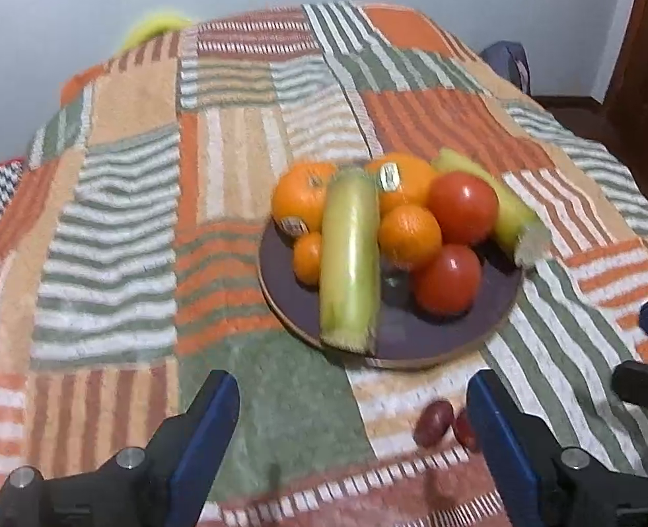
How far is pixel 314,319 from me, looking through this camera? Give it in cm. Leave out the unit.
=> 26
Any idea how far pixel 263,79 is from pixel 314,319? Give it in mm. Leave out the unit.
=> 361
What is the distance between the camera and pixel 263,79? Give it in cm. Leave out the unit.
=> 48
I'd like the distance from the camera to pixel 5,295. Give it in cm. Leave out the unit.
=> 24
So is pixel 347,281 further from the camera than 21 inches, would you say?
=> No
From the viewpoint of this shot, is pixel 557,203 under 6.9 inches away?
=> No
